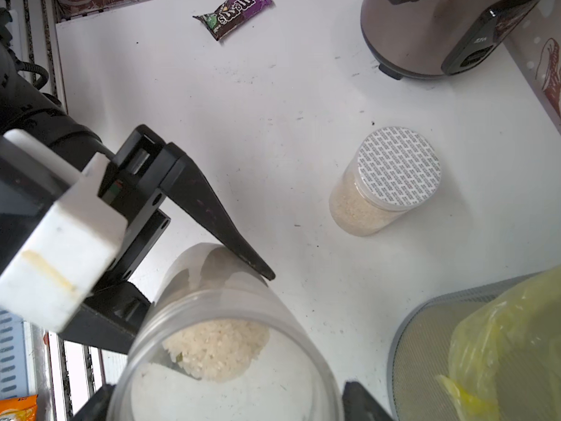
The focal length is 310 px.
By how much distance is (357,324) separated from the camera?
0.409 metres

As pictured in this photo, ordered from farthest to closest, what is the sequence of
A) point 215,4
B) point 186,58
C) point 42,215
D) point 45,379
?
1. point 215,4
2. point 186,58
3. point 45,379
4. point 42,215

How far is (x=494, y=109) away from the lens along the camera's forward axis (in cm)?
53.5

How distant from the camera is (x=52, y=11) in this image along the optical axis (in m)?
0.495

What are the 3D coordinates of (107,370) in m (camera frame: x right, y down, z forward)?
(-0.214, 0.185, 0.349)

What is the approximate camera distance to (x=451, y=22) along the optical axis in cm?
42.1

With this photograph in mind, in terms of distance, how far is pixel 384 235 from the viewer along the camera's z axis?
45.0 cm

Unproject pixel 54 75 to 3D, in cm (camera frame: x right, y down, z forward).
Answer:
(-36.5, -20.4, 45.6)

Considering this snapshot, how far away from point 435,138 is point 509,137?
109mm

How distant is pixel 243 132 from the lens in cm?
47.0

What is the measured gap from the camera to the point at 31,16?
1.584 feet

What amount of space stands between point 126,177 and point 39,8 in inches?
22.83

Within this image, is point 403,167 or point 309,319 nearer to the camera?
point 403,167

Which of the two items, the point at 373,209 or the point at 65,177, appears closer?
the point at 65,177

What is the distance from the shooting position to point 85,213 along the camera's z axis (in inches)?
3.11

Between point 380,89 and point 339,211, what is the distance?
0.718ft

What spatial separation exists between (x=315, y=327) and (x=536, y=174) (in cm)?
38.4
